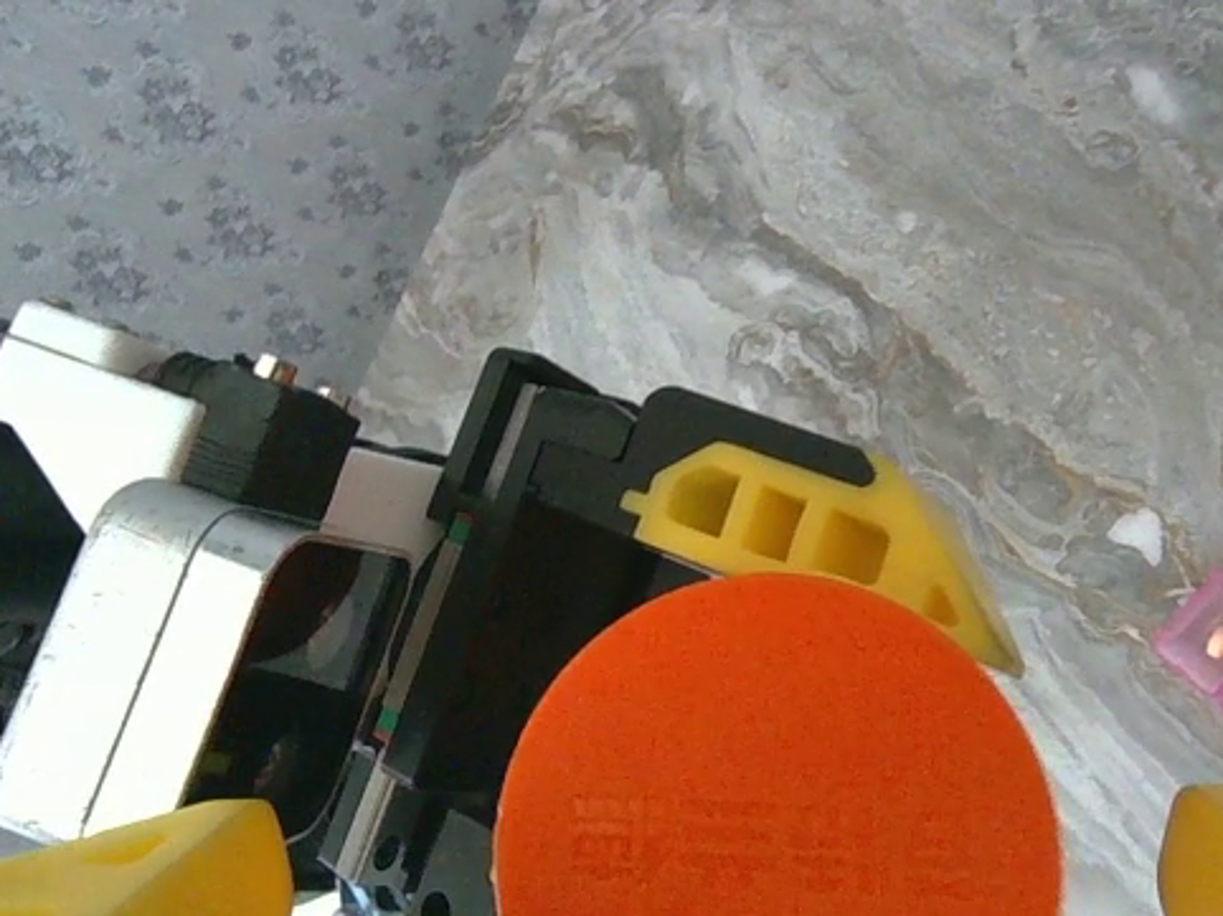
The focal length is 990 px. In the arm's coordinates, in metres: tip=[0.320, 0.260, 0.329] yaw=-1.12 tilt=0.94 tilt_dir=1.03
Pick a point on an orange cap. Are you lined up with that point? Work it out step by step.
Orange cap: pixel (777, 836)
Where the gripper would land, going straight down: (725, 840)
Error right in the image ≈ 0.010 m
Error up in the image ≈ 0.001 m
Image right, in the arm's axes = (cos(yaw), sin(yaw)) = (cos(-1.12), sin(-1.12)) = (0.436, -0.900)
Image up, in the arm's axes = (-sin(yaw), cos(yaw)) = (0.900, 0.436)
Move = error right × image right + error up × image up = 0.010 × (0.436, -0.900) + 0.001 × (0.900, 0.436) = (0.005, -0.009) m
Target = tip + move = (0.320, 0.260) + (0.005, -0.009) = (0.325, 0.251) m
Distance to move = √(0.005² + (-0.009)²) = 0.010 m
Lined up (within 0.02 m)? 0.010 < 0.02, so yes
